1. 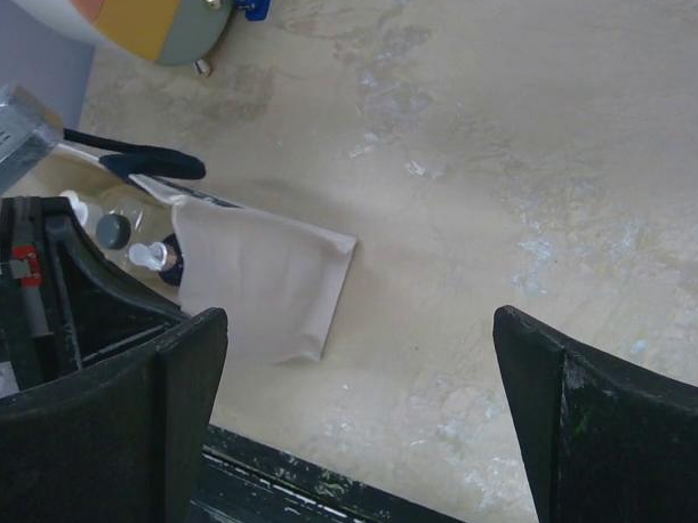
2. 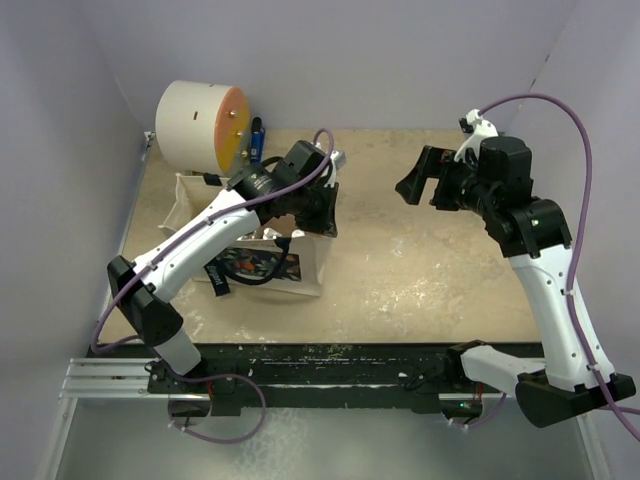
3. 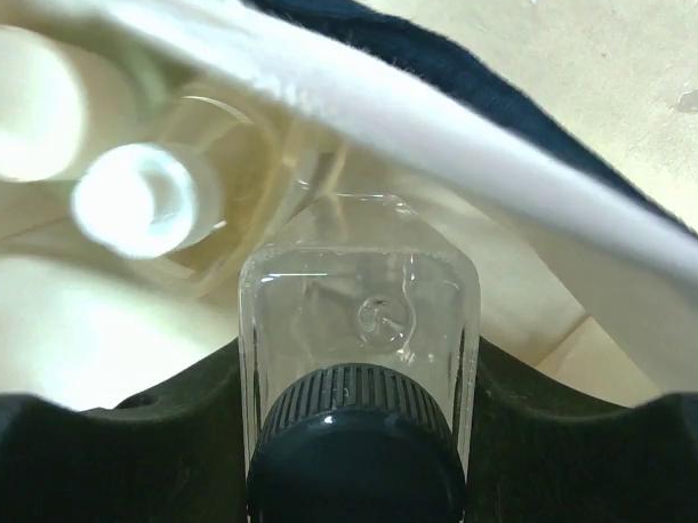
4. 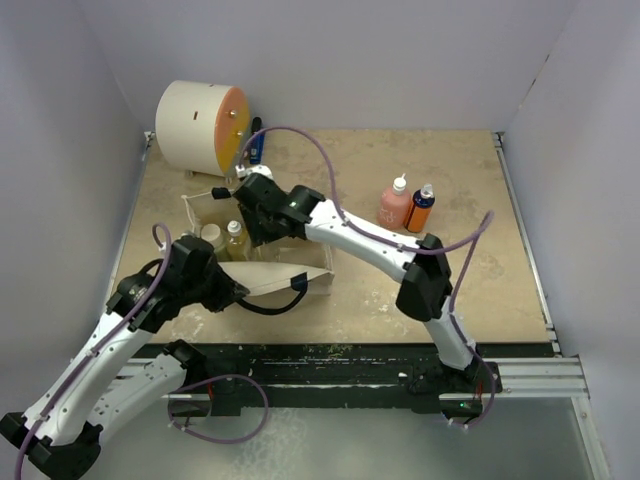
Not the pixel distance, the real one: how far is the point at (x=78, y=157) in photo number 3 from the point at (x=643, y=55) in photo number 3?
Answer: about 0.292 m
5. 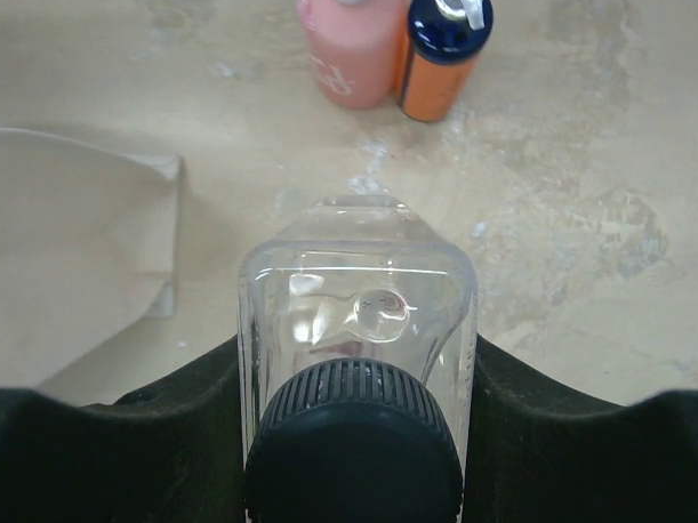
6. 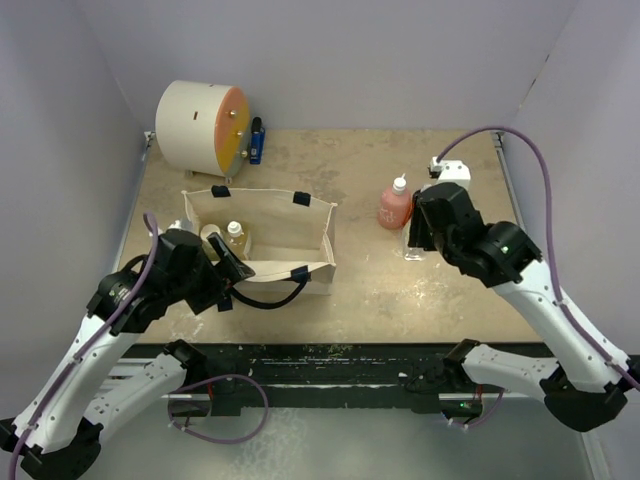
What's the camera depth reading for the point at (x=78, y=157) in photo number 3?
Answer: about 0.144 m
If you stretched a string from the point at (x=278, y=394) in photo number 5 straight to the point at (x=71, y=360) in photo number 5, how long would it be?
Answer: about 0.426 m
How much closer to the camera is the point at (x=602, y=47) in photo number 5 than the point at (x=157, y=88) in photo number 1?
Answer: 0.292 m
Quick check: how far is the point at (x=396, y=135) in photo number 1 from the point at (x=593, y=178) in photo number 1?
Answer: about 0.215 m
